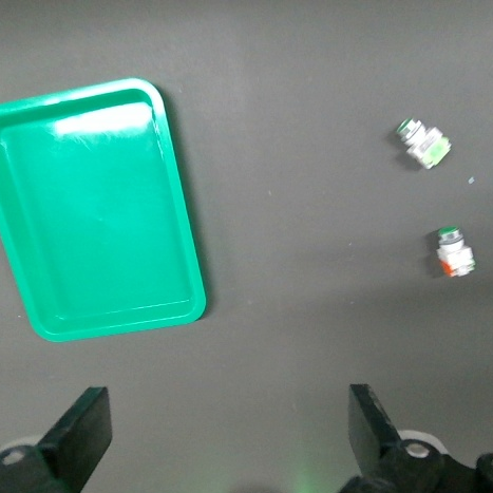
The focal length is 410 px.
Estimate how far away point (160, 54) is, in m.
0.519
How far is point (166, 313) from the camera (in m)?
0.592
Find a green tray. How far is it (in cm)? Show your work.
Position in the image: (78, 169)
Opposite edges: (60, 93), (112, 333)
Span in pixels = √((112 − 60)² + (333 − 93)²) = 246 px
Real span ≈ 32.9 cm
Distance from the camera = focal length × real span / span in pixels = 410 × 32.9 / 246 = 54.8 cm
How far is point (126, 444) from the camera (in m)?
0.676
